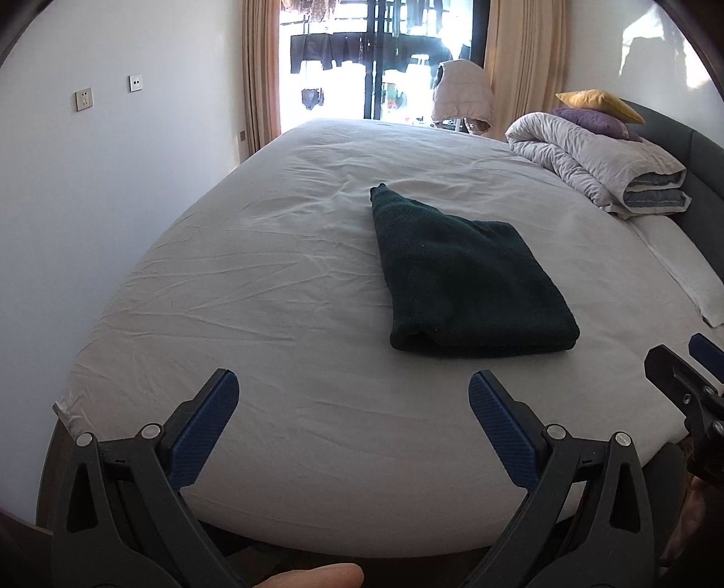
How far is the dark green fleece garment at <466, 281> to the white bed sheet at <281, 290>?
Roughly 19.4 cm.

How far is point <572, 315> to point <459, 389>?
Roughly 16.5 cm.

How far is point <492, 167> to point <314, 514>?
Roughly 96.0 cm.

